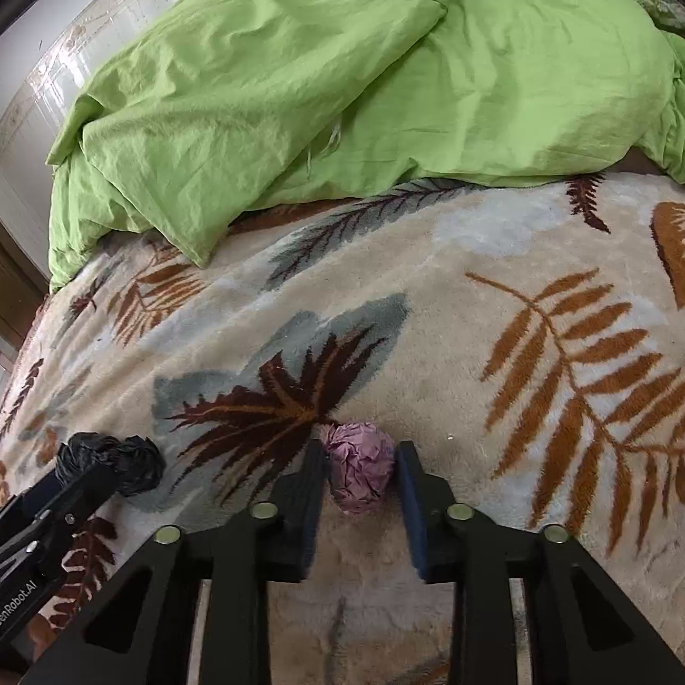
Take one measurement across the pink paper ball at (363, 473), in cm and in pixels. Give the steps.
Real span ≈ 3.4 cm
Edge pixels: (353, 421), (370, 510)
Span in the image = √((370 − 353)² + (510 − 421)²) = 91 px
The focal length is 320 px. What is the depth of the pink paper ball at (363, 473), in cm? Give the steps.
Depth = focal length × real span / span in the image = 320 × 3.4 / 91 = 12.0 cm
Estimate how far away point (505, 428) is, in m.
0.119
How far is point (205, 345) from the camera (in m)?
0.188
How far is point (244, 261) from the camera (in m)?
0.234
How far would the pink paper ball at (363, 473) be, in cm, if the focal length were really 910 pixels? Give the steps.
Depth = focal length × real span / span in the image = 910 × 3.4 / 91 = 34.0 cm
